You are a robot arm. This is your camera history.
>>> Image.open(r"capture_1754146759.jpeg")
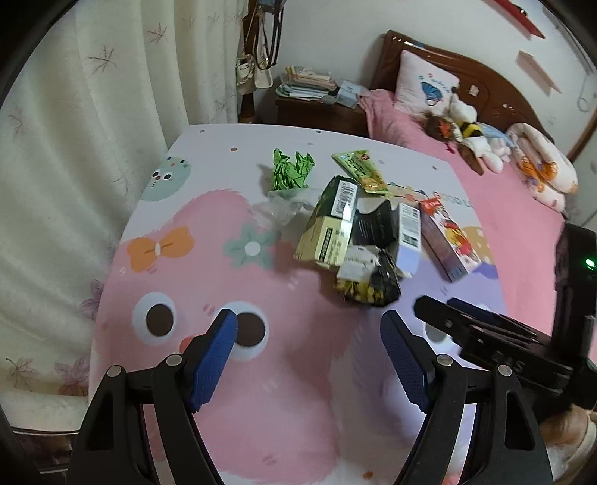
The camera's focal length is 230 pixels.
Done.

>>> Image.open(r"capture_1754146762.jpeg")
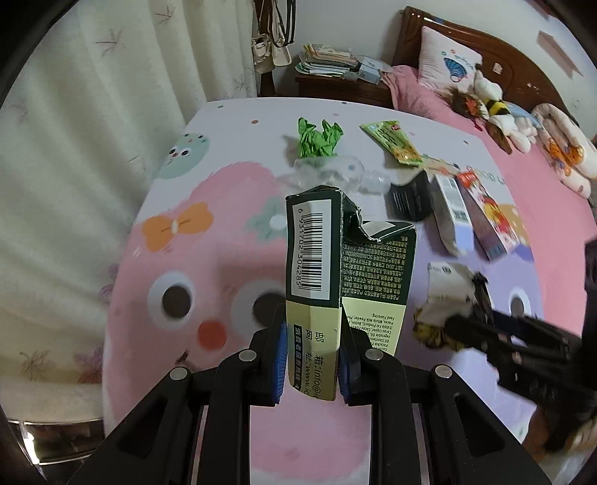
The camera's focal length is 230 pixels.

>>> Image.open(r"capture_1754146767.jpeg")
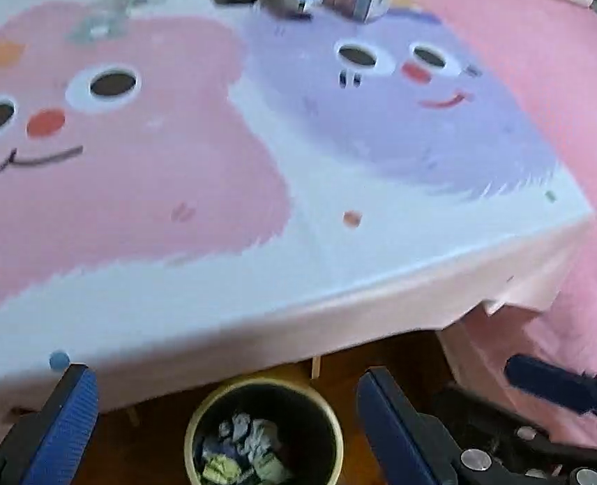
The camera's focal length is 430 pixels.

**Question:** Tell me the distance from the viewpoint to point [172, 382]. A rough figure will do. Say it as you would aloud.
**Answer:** twenty-eight centimetres

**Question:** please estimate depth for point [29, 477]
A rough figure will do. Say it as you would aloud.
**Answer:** six centimetres

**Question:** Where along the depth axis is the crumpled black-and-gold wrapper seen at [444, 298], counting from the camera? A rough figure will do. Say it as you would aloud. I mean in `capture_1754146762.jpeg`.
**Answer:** fifteen centimetres

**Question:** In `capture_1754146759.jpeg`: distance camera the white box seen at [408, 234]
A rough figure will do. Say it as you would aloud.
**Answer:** thirty centimetres

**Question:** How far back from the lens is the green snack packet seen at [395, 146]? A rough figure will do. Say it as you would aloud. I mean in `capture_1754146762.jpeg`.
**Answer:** thirty-three centimetres

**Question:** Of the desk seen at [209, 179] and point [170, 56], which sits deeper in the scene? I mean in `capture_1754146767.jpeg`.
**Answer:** point [170, 56]

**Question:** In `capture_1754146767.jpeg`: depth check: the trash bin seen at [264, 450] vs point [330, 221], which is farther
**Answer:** the trash bin seen at [264, 450]

